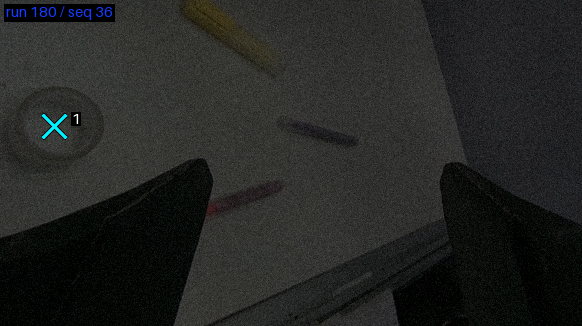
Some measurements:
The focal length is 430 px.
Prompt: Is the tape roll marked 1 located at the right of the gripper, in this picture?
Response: no

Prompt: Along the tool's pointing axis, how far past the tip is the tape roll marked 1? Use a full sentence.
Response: For the fingertips to be even with the tape roll marked 1, the arm must advance 9.3 cm.

